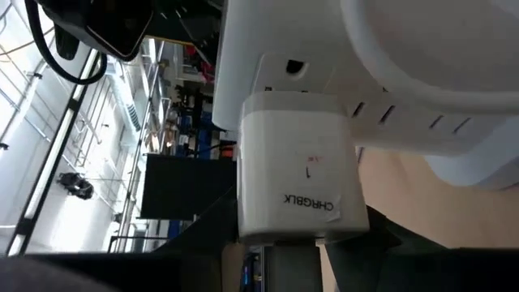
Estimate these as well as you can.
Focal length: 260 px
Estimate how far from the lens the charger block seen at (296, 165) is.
0.071 m
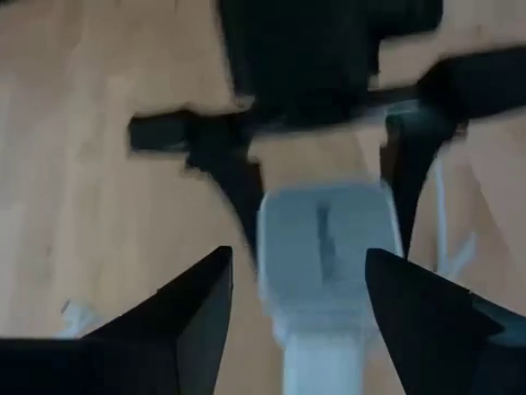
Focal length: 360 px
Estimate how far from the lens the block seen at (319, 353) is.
0.143 m
